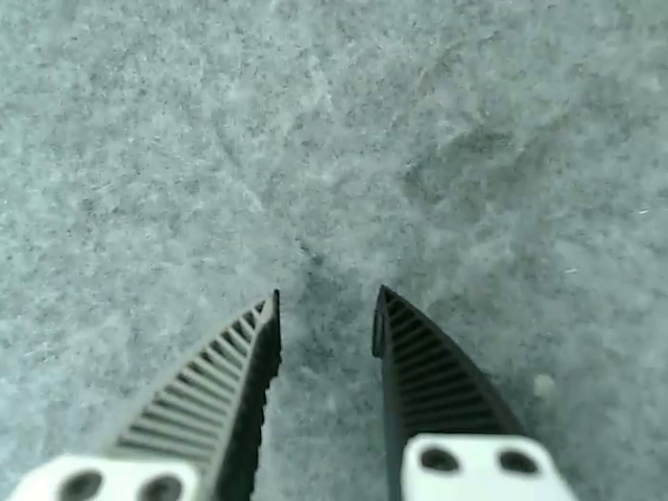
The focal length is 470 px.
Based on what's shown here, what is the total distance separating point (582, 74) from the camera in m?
0.16

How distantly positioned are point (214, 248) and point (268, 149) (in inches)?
1.48

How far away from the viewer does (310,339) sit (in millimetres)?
145

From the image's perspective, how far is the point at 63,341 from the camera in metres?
0.15

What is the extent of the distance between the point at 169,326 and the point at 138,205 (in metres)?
0.04

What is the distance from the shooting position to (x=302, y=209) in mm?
153

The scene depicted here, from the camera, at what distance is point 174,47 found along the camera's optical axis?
16.6 centimetres

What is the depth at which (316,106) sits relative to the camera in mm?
159

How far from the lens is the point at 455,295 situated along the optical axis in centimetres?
14.8

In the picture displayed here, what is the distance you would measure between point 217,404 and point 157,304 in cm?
6.9

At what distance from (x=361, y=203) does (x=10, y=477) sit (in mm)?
137

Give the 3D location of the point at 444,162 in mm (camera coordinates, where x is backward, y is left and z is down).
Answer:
(-154, -36, -30)

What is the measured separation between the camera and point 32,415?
146 mm

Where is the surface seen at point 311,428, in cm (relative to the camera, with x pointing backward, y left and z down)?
(-14.0, 0.6, 5.2)

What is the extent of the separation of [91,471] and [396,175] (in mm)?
116

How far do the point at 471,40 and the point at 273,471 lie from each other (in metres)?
0.15

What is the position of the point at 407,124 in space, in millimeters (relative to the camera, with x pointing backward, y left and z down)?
(-158, -25, -43)

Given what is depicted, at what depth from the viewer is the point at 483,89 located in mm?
158
